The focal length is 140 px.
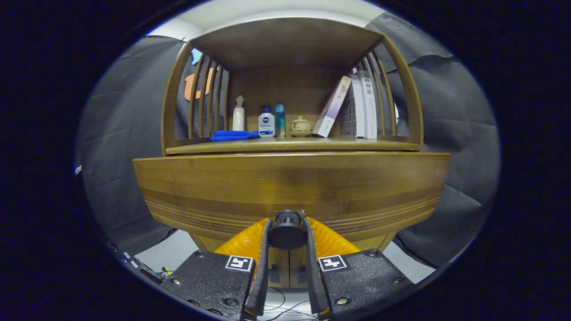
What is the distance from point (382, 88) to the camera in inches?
11.57

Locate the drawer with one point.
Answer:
(290,187)

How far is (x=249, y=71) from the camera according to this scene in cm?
48.5

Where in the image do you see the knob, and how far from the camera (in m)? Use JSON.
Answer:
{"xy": [287, 229], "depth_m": 0.103}

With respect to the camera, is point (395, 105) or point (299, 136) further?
point (395, 105)

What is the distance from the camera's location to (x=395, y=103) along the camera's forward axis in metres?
0.706

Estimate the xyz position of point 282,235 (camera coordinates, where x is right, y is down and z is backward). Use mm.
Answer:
(-6, 68, -103)

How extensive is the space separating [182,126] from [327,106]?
41.22 inches

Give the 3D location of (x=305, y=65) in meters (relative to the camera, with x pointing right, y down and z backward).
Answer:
(0.070, -0.478, -0.472)

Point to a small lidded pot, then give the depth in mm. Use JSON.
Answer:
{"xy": [300, 125], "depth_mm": 469}

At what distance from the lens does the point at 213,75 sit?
13.74 inches

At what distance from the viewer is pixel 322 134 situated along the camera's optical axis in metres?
0.389

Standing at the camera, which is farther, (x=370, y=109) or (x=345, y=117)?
(x=345, y=117)

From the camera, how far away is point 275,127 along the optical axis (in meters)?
0.526

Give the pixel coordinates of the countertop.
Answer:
(292, 145)

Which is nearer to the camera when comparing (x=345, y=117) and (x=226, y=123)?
(x=345, y=117)

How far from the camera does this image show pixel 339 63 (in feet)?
1.384

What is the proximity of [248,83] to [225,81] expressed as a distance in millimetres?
102

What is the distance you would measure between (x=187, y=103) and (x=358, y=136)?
45.78 inches

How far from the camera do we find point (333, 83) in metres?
0.495

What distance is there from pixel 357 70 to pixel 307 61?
20.8 cm

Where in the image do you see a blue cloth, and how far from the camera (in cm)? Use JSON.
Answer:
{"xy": [233, 135], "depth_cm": 41.9}
